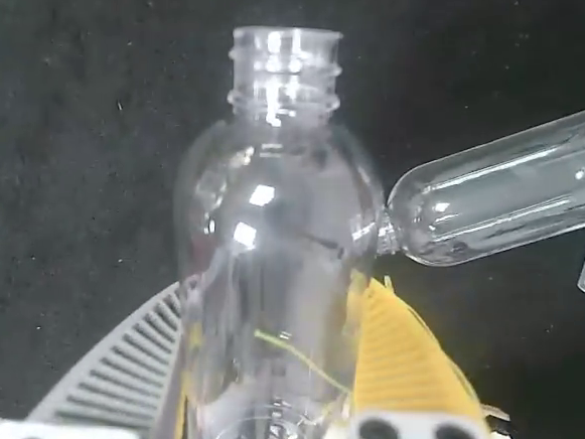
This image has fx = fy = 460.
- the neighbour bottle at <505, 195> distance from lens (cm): 19.7
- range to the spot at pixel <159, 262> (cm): 21.7
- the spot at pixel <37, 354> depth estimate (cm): 23.5
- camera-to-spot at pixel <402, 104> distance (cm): 19.2
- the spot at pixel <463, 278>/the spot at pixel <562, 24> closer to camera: spot at pixel <562, 24>
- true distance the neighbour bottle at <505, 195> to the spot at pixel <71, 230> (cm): 19.5
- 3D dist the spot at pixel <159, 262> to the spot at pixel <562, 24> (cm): 19.7
